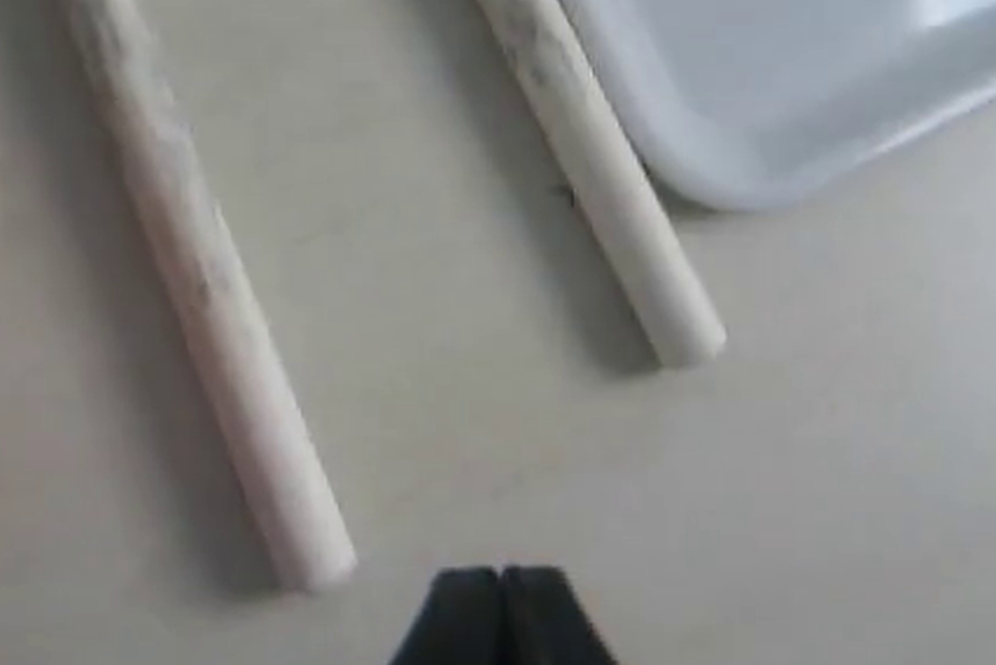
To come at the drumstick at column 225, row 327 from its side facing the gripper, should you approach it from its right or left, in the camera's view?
Right
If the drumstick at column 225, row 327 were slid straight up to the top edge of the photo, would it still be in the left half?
Yes
